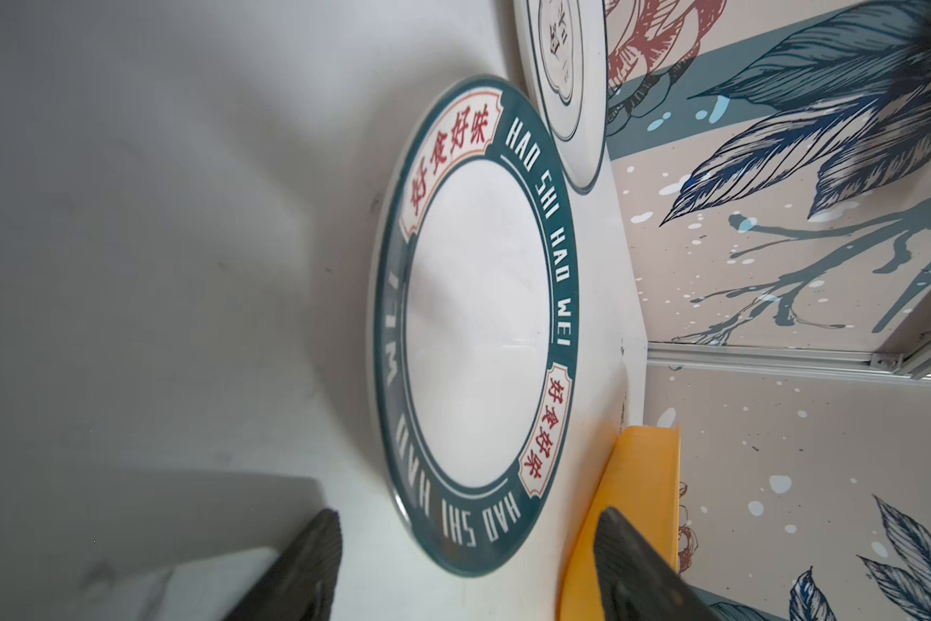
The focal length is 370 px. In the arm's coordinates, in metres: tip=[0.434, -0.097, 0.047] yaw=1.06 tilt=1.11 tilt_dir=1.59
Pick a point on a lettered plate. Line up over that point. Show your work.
Lettered plate: at (472, 330)
Going straight down, the gripper lands at: (418, 509)
Gap right in the image ~ 0.048 m
Gap up in the image ~ 0.046 m
Image right, in the arm's axes = (cos(yaw), sin(yaw)) = (cos(1.06), sin(1.06)) = (0.489, 0.872)
Image up, in the arm's axes = (-sin(yaw), cos(yaw)) = (-0.872, 0.489)
Move = gap right * image right + gap up * image up = 0.048 * (0.489, 0.872) + 0.046 * (-0.872, 0.489) = (-0.017, 0.064) m
Goal = tip + move = (0.434, -0.097) + (-0.017, 0.064) = (0.417, -0.033) m
Distance to move = sqrt((-0.017)**2 + 0.064**2) = 0.066 m
Already lined up (within 0.02 m)? 0.066 >= 0.02, so no
